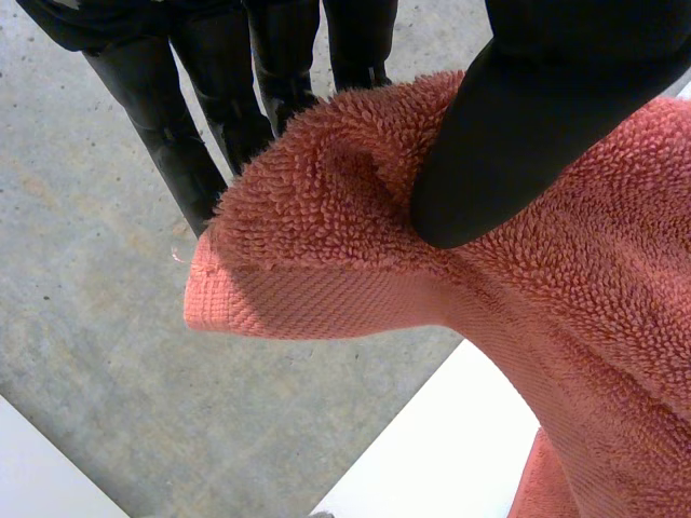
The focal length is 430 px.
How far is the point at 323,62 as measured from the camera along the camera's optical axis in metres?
0.644

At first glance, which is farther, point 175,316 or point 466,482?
point 175,316

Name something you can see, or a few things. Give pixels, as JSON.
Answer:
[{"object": "towel", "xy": [325, 248]}]

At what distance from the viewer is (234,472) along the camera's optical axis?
1.916 feet

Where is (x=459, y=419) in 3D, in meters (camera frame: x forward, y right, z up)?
(0.457, 0.122, -0.170)

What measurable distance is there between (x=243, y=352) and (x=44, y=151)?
397mm

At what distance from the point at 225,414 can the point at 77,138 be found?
44.3 cm

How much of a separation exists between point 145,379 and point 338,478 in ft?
0.994

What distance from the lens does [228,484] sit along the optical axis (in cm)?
58.2

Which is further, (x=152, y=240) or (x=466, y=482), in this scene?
(x=152, y=240)

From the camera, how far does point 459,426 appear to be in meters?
0.446

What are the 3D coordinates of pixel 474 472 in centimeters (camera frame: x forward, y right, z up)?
(38.0, 11.5, -18.9)

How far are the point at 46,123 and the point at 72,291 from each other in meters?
0.242

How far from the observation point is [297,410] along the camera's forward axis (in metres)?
0.599

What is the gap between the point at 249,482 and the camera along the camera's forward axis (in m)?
0.585

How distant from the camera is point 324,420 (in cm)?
60.2

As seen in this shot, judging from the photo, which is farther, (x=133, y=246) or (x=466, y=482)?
(x=133, y=246)

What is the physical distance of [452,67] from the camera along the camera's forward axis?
0.665m
